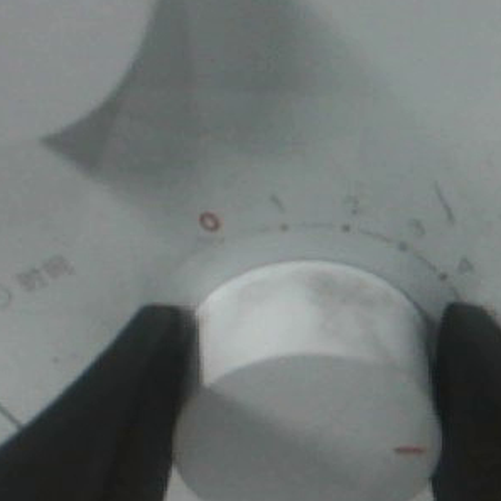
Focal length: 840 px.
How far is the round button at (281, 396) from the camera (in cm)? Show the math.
True span ≈ 2.9 cm
Opposite edges: (191, 396), (429, 396)
Span in the image = 429 - 191 = 238 px
Depth = focal length × true span / span in the image = 840 × 2.9 / 238 = 10.2 cm
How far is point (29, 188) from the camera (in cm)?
10.8
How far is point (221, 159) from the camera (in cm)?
10.4
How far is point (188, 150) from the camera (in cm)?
10.4
